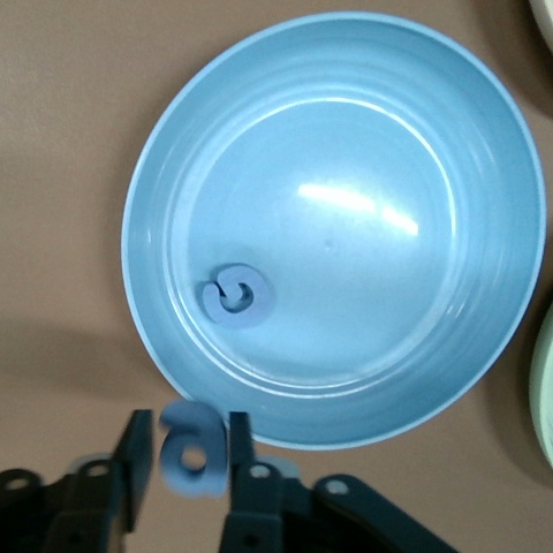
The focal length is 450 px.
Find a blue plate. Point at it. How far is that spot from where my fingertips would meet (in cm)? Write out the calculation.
Where the fingertips would meet: at (189, 450), depth ≈ 16.4 cm
Blue plate: at (333, 227), depth ≈ 22.2 cm
Forward = object depth − fingertip depth = 22.2 − 16.4 = 5.8 cm
Right of the fingertips ≈ 6.8 cm
Down from the fingertips ≈ -8.9 cm
Total distance = √(forward² + right² + down²) = √(5.8² + 6.8² + (-8.9)²) = 12.6 cm
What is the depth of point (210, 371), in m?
0.22
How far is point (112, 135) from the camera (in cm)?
20.5
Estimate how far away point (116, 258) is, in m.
0.22
